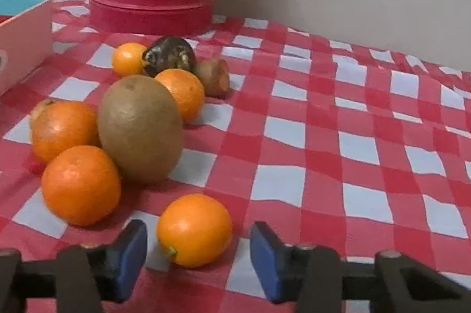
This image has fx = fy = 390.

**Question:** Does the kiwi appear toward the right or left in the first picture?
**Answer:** left

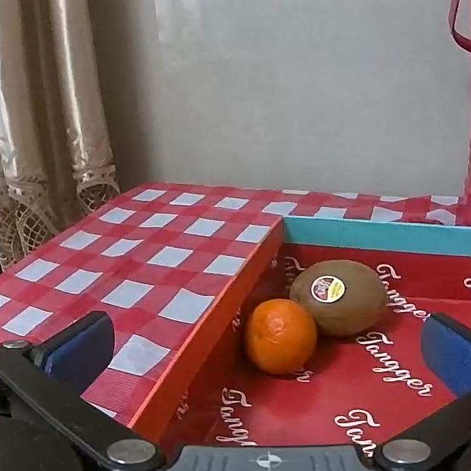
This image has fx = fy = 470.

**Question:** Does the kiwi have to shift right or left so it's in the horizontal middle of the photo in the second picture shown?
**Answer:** left

